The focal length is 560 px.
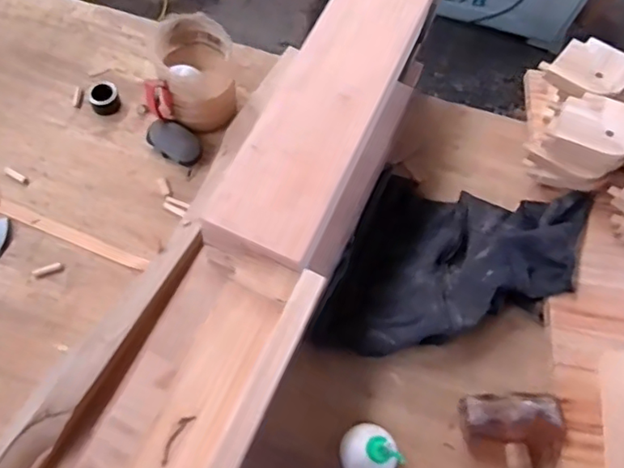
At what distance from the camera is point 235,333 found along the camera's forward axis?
64.7 centimetres

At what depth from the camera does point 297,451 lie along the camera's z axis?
0.681 m

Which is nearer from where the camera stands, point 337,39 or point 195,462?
point 195,462

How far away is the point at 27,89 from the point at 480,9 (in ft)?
4.772

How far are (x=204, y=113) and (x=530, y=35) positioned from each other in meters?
1.408

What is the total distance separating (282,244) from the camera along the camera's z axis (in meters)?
0.595

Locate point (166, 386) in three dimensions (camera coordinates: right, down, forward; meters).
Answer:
(-0.168, 0.173, 0.630)

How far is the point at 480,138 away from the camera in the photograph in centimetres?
90.4

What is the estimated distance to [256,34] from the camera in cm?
196.1

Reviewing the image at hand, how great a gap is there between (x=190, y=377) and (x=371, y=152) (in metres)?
0.390

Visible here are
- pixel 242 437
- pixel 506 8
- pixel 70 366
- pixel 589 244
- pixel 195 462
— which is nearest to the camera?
pixel 242 437

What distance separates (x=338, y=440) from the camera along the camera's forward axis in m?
0.691

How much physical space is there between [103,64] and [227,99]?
0.229 m

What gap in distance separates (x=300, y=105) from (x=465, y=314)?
12.97 inches

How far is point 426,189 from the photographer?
849 mm

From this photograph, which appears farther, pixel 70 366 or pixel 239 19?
pixel 239 19

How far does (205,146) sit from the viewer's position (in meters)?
0.833

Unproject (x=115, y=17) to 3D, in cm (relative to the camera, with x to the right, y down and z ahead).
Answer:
(-34.6, -37.9, 92.9)

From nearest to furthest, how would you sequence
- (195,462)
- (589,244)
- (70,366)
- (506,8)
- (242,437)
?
(242,437), (195,462), (70,366), (589,244), (506,8)

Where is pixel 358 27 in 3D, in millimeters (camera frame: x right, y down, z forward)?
(59, -271, 731)

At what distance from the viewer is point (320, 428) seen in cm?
69.6

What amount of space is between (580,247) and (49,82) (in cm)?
82.6

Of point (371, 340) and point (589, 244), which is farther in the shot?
point (589, 244)
